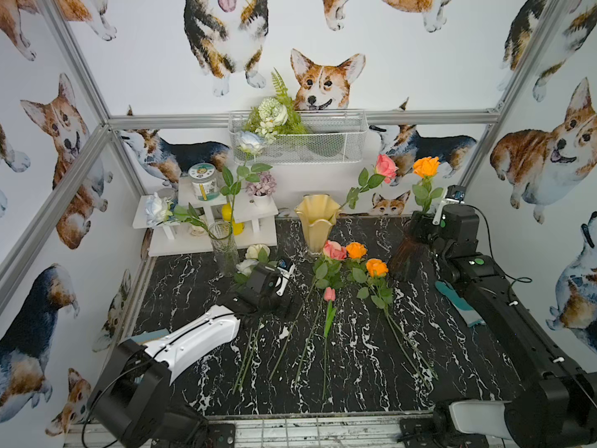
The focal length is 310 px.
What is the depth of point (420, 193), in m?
0.896
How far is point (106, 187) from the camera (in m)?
0.943
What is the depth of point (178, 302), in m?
1.005
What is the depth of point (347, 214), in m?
1.288
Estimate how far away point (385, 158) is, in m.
0.850
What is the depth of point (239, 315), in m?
0.599
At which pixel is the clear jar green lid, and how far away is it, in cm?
(205, 186), 93.1 cm
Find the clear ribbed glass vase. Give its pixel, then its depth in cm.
(224, 247), 96.9 cm
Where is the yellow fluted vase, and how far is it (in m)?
(317, 214), 1.032 m
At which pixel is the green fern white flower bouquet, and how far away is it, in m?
(276, 115), 0.790 m
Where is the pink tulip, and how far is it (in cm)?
(330, 293), 98.8 cm
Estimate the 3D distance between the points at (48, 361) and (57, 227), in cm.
30.8
